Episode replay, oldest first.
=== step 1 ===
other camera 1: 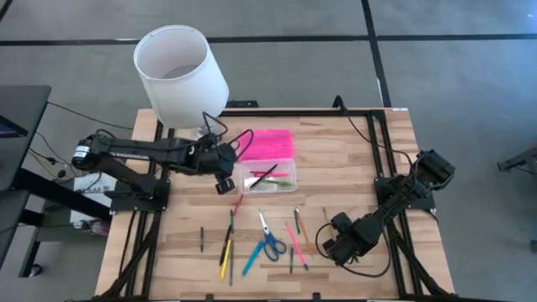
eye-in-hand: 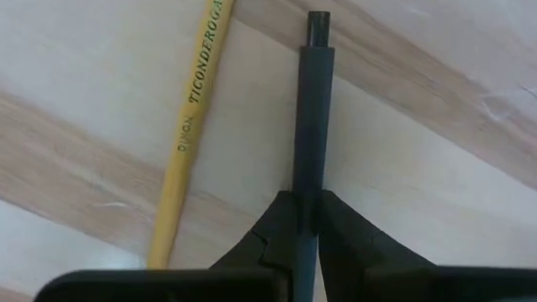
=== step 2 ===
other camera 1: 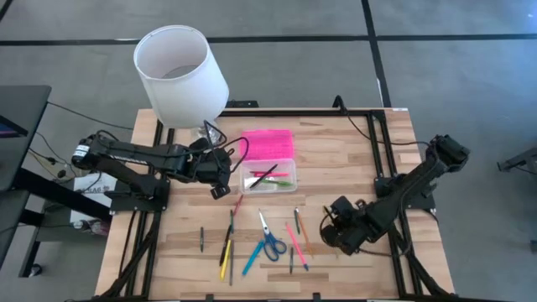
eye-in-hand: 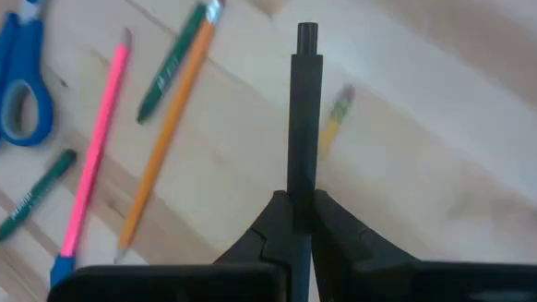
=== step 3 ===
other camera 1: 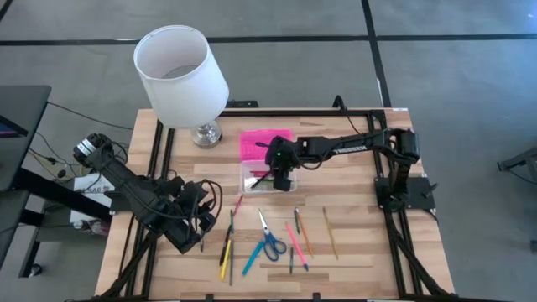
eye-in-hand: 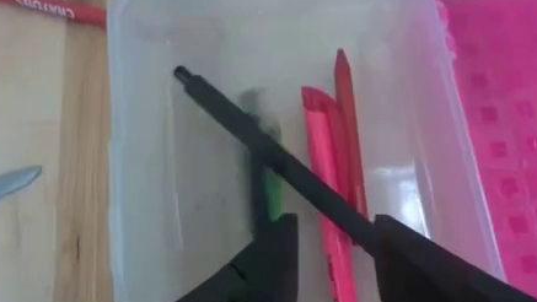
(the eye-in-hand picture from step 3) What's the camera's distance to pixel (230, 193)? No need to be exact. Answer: 7 inches
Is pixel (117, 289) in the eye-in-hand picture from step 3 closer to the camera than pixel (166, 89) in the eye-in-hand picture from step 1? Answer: nope
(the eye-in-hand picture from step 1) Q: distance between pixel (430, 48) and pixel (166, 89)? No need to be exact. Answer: 3 inches
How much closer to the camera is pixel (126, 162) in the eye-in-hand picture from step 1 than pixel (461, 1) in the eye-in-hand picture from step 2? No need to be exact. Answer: 3 inches
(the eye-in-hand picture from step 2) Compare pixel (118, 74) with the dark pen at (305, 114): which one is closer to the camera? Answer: the dark pen at (305, 114)
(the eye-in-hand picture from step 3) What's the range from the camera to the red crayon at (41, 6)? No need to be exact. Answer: 8 inches
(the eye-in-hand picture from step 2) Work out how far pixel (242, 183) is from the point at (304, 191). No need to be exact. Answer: 4 inches
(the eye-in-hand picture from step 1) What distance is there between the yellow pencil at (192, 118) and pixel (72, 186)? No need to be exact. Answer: 2 inches
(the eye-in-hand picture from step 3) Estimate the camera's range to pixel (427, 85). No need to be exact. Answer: 6 inches
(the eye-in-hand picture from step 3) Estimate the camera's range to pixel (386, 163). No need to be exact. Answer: 7 inches
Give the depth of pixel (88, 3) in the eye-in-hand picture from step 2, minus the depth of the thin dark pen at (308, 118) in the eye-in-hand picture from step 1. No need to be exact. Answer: 5 inches
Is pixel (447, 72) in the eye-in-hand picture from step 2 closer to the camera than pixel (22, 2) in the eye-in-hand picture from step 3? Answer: yep
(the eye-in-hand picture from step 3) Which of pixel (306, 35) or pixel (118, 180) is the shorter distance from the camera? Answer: pixel (118, 180)
